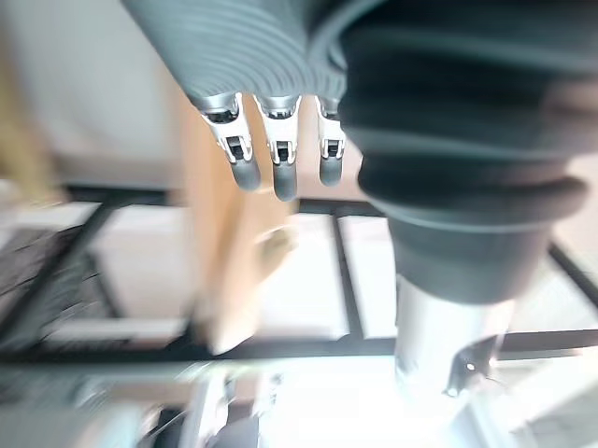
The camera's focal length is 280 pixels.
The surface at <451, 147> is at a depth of 49 mm.
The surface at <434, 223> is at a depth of 63 mm.
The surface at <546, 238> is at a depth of 62 mm.
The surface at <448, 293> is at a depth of 76 mm.
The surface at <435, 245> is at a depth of 69 mm.
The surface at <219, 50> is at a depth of 66 mm.
